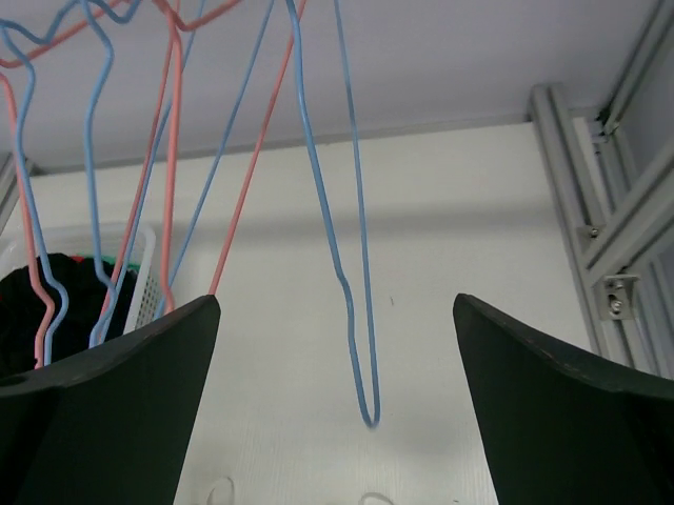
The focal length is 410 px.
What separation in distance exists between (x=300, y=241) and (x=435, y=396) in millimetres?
295

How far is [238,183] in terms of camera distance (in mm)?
715

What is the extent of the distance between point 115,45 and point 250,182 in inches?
10.74

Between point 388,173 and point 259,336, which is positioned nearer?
point 259,336

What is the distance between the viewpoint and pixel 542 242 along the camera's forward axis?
548 millimetres

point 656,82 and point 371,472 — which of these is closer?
point 371,472

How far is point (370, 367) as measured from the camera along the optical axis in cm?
52.5

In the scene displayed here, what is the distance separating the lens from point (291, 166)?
70.5cm

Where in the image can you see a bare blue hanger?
(370,419)

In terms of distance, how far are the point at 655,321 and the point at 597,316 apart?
2.57 inches

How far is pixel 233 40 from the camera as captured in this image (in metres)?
0.572

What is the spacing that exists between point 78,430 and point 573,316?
1.781 feet

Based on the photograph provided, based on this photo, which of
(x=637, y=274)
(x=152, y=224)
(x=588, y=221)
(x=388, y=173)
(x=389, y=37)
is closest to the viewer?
(x=637, y=274)

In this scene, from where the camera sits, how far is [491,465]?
0.389ft

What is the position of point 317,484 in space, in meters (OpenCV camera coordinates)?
(-0.024, 0.267, 0.480)

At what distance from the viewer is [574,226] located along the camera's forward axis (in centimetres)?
51.4

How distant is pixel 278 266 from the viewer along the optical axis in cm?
62.2

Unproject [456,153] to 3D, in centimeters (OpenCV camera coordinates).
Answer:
(18.6, -16.5, 64.4)
